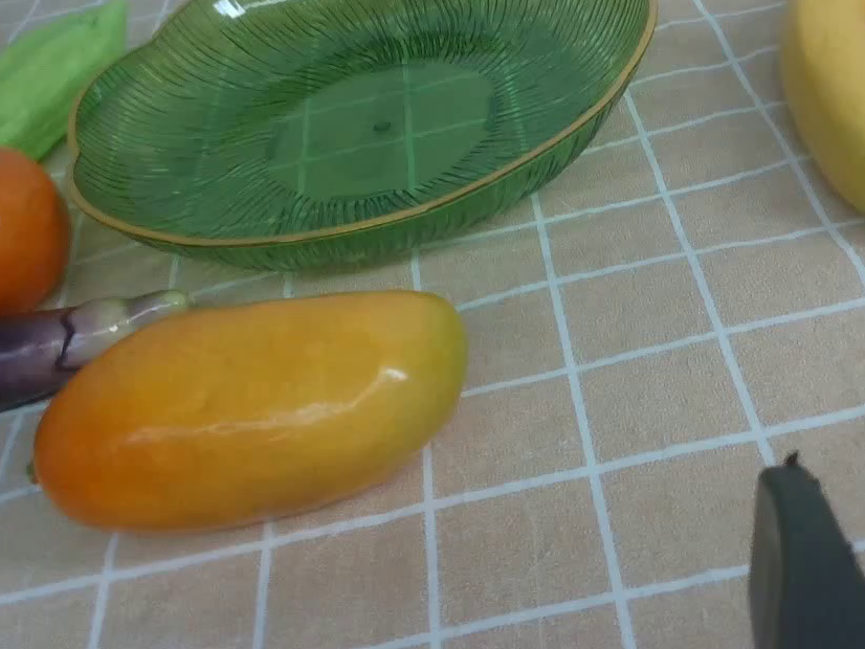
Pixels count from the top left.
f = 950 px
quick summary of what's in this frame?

A green ribbed glass dish with a gold rim sits on a beige tablecloth with white grid lines, with a glossy yellow-orange fruit in front of it and other produce-like items at the edges.

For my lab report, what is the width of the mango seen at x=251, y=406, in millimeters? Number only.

60

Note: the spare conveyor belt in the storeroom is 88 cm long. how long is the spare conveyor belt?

88 cm

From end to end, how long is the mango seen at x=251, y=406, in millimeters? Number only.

117

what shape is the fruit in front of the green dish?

Elongated oval

